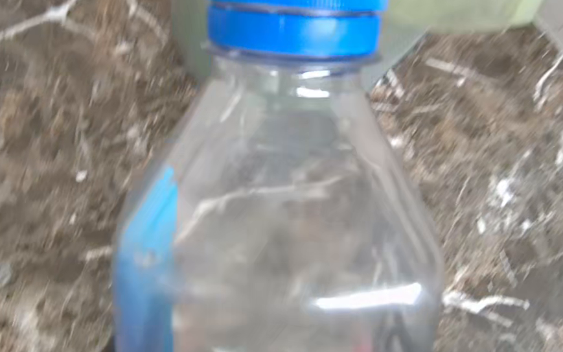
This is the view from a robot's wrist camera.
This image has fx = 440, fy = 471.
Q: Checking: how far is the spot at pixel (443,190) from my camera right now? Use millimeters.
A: Roughly 423 millimeters
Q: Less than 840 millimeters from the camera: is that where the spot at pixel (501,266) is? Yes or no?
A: Yes
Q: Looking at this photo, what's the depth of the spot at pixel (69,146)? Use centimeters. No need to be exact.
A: Roughly 34 centimeters
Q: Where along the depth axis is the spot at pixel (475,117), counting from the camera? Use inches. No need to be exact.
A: Roughly 18 inches
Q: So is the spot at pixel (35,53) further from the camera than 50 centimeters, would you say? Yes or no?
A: No
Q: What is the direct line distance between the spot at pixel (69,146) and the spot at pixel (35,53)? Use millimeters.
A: Roughly 90 millimeters
